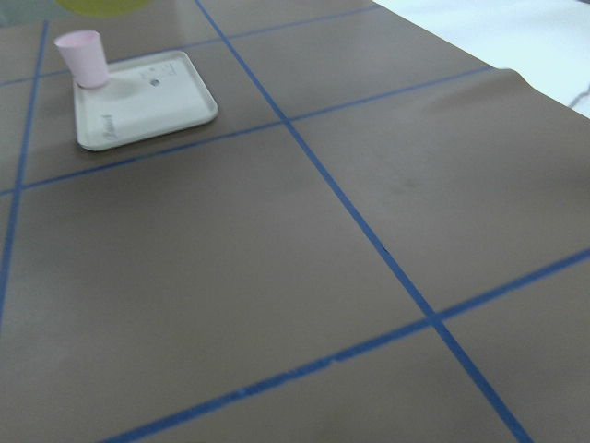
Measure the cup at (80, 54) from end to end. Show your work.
Physical span ≈ 10.9 cm
Opposite edges: (75, 32), (89, 88)
Span in the image = √((89 − 75)² + (88 − 32)²) = 58 px
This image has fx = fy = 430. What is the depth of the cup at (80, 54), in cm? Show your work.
Depth = focal length × physical span / span in the image = 430 × 10.9 / 58 = 80.8 cm
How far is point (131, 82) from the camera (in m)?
0.82
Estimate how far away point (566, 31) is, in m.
1.12
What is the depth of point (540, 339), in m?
0.37
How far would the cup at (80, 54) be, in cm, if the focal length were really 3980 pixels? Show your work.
Depth = focal length × physical span / span in the image = 3980 × 10.9 / 58 = 748.0 cm
